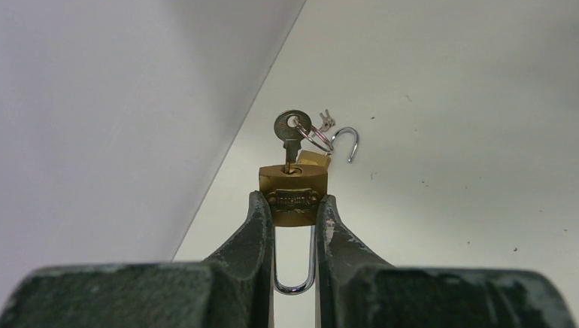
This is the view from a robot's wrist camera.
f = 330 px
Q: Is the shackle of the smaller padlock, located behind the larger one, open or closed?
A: The shackle of the smaller padlock is open.
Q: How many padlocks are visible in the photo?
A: Two padlocks.
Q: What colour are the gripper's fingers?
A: The gripper's fingers are black.
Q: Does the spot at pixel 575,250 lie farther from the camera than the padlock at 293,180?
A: Yes
